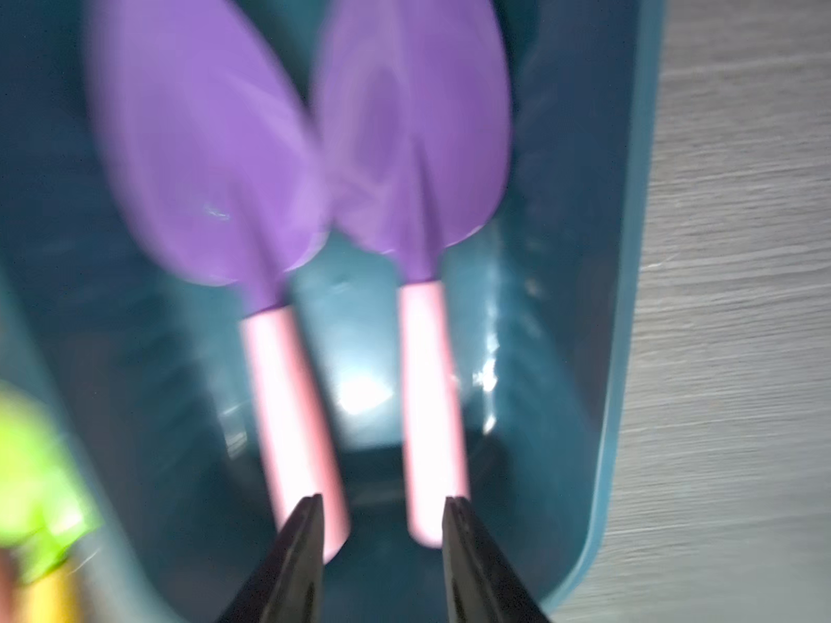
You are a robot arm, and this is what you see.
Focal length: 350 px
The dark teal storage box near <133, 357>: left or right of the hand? left
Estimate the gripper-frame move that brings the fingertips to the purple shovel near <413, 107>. 0.6 cm right, 9.4 cm up, 7.5 cm forward
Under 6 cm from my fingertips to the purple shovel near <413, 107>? no
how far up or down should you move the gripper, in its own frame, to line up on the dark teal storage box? 1.5 cm up
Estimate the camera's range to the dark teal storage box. 13.1 cm
